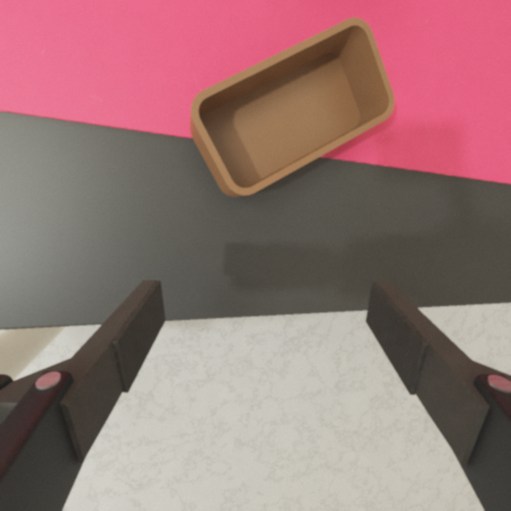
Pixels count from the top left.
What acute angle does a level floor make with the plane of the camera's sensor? 17 deg
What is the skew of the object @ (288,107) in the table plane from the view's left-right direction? 28 deg
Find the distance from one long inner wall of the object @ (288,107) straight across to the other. 4.4 cm
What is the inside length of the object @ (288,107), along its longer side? 9.4 cm
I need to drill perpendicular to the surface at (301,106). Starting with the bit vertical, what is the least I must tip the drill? 0 deg
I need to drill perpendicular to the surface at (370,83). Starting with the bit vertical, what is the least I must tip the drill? 90 deg
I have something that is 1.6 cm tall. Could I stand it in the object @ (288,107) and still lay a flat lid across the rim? yes
